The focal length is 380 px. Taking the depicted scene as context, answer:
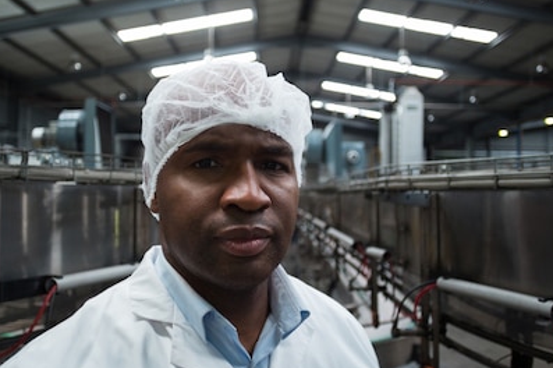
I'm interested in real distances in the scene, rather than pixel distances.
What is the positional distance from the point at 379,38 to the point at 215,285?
343 inches

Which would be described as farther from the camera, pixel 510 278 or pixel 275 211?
pixel 510 278

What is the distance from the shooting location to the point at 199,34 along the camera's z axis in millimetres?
8113

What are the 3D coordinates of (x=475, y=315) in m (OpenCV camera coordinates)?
(1.16, 0.77, 2.34)

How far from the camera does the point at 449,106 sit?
9.59m

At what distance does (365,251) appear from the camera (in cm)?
334

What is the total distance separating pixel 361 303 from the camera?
4233 millimetres

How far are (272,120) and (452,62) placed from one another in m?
8.79

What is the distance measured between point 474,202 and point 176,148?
2.04m

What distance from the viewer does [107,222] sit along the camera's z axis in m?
2.61

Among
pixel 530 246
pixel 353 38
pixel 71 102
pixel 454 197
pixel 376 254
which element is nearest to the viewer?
pixel 530 246

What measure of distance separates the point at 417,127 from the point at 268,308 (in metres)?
5.28

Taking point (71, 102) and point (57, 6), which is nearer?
point (57, 6)

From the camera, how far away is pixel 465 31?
7.17 metres

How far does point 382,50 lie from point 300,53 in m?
2.49

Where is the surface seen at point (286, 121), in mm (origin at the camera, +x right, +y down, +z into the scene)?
(20, -151, 936)

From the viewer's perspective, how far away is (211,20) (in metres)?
7.51

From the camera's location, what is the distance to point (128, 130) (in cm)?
1227

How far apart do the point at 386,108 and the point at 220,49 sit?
14.6 feet

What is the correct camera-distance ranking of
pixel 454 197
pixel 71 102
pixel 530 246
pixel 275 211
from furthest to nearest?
1. pixel 71 102
2. pixel 454 197
3. pixel 530 246
4. pixel 275 211

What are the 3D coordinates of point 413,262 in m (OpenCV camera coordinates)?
(1.00, 0.59, 2.93)

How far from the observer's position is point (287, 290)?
104 cm

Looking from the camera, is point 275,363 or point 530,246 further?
point 530,246
